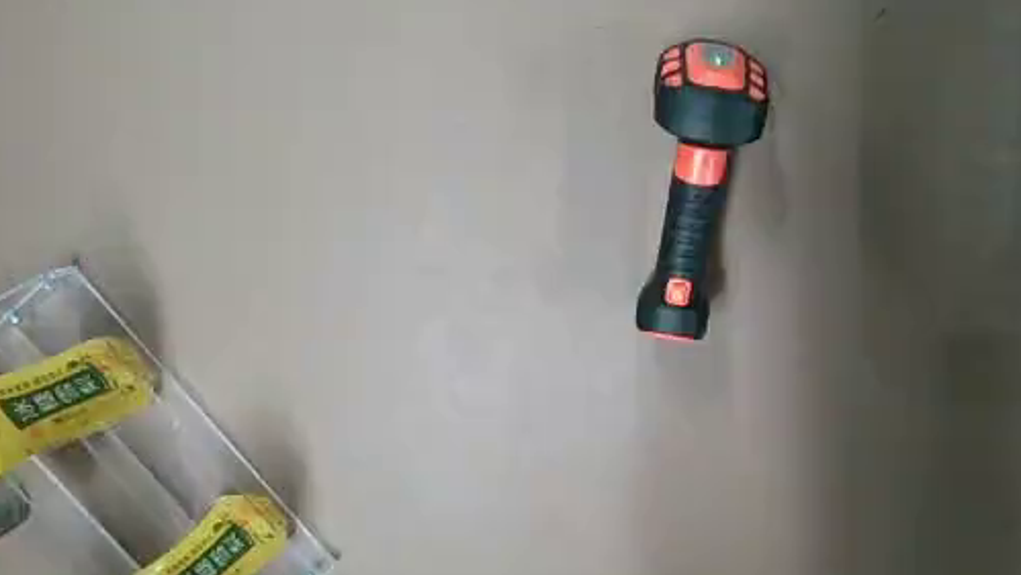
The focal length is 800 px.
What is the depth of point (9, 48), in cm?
57.0
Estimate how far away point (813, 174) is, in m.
0.559
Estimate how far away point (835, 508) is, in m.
0.615
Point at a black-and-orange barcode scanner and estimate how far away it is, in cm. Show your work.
Pixel: (692, 187)
Edges: (694, 338), (715, 42)
Span in the image = √((715 − 694)² + (338 − 42)²) = 297 px
Physical span ≈ 18.4 cm
Depth = focal length × physical span / span in the image = 800 × 18.4 / 297 = 49.6 cm
